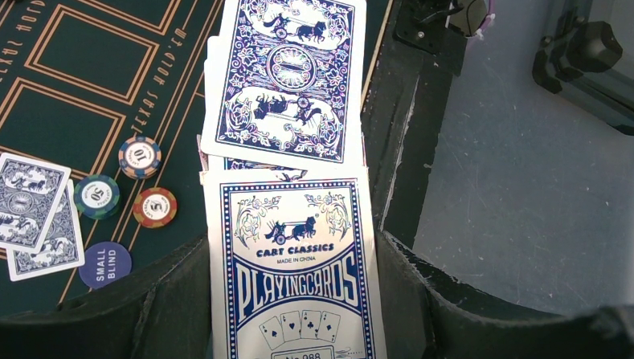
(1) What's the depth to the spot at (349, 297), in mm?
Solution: 131
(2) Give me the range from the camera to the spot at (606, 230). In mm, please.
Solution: 522
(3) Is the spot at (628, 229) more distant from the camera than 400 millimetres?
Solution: yes
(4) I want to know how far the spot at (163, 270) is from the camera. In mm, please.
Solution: 96
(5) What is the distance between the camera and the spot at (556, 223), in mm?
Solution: 499
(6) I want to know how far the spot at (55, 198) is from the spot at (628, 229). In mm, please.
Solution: 776
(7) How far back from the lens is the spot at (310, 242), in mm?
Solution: 132
